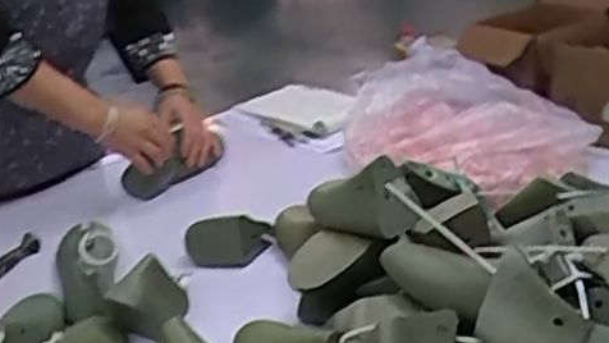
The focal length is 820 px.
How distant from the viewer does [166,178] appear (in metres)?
1.28

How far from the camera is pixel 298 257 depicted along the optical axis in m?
0.89

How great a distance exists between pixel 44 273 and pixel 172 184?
25.2cm

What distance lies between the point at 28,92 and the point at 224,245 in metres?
0.34

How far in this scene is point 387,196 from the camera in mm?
872

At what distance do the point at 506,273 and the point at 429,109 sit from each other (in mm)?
609

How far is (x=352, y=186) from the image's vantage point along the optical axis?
927 millimetres

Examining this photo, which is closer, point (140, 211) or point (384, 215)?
point (384, 215)

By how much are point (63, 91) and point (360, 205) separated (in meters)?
0.52

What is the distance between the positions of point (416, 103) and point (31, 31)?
0.59m

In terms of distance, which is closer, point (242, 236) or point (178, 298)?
point (178, 298)

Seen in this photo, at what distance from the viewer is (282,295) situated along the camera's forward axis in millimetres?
1094

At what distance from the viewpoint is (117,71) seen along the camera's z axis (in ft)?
4.21

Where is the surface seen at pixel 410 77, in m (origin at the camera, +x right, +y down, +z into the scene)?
(0.169, -0.151, 1.339)

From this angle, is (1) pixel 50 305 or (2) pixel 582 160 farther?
(2) pixel 582 160

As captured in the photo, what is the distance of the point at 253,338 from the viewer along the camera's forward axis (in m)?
0.88

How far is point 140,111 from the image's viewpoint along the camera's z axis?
1.19m

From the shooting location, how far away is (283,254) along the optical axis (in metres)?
1.12

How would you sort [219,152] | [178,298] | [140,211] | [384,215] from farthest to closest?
[219,152]
[140,211]
[178,298]
[384,215]

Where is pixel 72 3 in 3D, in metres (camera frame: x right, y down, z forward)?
(-0.298, -0.216, 1.038)

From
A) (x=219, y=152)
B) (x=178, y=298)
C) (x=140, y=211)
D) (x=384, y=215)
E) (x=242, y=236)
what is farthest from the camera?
(x=219, y=152)

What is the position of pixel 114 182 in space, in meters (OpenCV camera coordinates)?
(-0.341, 0.019, 1.456)
